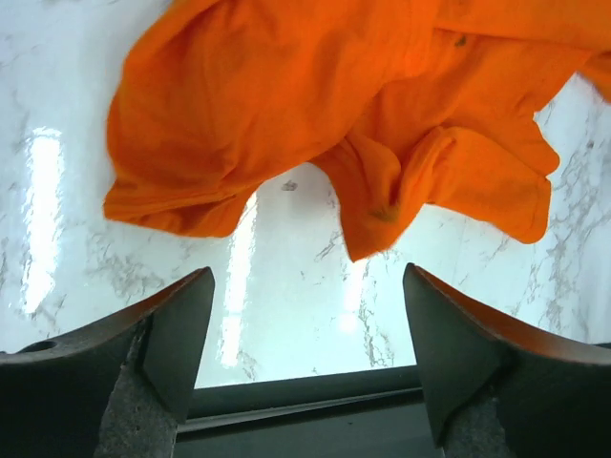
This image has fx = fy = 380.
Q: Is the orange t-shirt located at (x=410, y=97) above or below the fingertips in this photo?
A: above
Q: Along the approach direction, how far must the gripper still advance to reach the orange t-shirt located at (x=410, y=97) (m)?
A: 0.162
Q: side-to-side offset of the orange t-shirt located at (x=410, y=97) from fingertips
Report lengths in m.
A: 0.074 right
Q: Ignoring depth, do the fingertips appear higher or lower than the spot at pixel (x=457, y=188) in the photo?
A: lower
